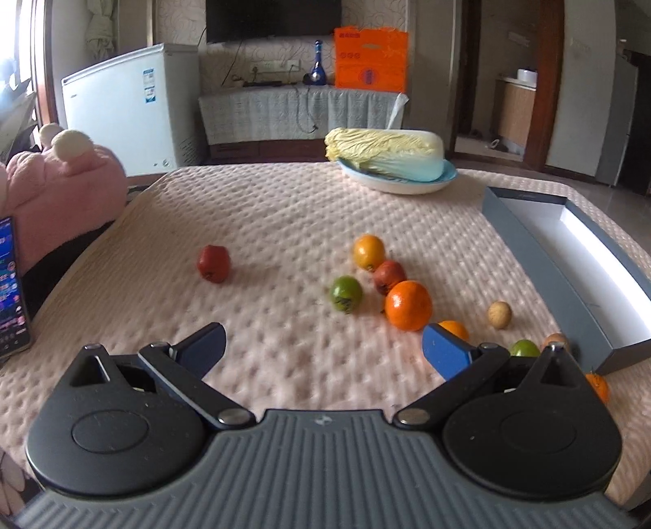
> I'm trying to figure out if pixel (410, 97) or pixel (521, 243) is closer to the camera. Which?
pixel (521, 243)
> Relative to pixel (185, 53), how far back does pixel (411, 66) sit? (Unit: metres) Digits only.
0.32
> Measure how far pixel (521, 243) and pixel (411, 66) are from each other. (Unit: metres) Digits only.
1.95
> i need the depth for pixel (154, 123)
(Unit: metres) Digits only.
1.40
> What's the distance to pixel (156, 412) from the camera position? (Unit: metres) Digits only.
0.05
> Depth of pixel (285, 340) from the viewer? (Unit: metres) Digits only.
0.22
> Could you tell me how far apart pixel (156, 412) and pixel (410, 97) really are? (Unit: metres) Digits only.
2.23
